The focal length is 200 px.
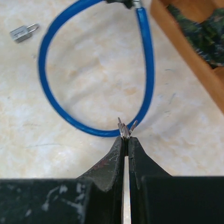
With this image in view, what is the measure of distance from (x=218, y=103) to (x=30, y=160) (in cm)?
34.8

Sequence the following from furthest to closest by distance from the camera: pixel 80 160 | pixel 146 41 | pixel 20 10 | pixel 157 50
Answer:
pixel 20 10
pixel 157 50
pixel 80 160
pixel 146 41

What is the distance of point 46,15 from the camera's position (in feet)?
1.36

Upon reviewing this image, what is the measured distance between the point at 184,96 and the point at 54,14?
302 millimetres

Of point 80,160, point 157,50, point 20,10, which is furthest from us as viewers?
point 20,10

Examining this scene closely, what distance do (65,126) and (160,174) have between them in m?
0.31

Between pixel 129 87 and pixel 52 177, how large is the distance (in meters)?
0.21

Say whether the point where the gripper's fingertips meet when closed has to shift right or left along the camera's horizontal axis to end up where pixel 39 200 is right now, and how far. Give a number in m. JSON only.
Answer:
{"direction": "left", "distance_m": 0.024}

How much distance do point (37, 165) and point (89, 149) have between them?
93mm

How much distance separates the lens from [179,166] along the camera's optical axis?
1.117 ft

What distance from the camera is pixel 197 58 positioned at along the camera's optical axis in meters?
0.33

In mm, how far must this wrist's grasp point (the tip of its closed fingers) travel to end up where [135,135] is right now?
212

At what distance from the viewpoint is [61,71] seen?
1.283ft

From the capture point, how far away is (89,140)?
0.36 m

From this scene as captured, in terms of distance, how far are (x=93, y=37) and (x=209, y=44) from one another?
8.49 inches

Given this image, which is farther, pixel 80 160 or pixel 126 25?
pixel 126 25

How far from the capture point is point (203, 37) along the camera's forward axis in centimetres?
32.9

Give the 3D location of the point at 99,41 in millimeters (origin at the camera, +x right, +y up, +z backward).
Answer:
(-23, 136, -396)

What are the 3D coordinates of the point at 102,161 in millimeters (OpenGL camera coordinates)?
(-5, -24, -98)

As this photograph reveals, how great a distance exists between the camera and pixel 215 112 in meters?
0.35

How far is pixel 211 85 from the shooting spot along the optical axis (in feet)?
1.10

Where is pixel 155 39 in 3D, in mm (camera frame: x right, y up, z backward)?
(86, 142, -388)

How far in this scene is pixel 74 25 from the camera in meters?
0.41

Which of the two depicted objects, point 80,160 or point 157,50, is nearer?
point 80,160

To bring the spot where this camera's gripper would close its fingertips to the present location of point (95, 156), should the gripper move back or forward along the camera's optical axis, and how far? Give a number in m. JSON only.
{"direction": "forward", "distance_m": 0.208}

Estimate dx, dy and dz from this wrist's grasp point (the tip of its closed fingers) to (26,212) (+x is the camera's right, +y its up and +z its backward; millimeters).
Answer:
(-26, 6, 116)

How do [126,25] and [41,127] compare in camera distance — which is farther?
[126,25]
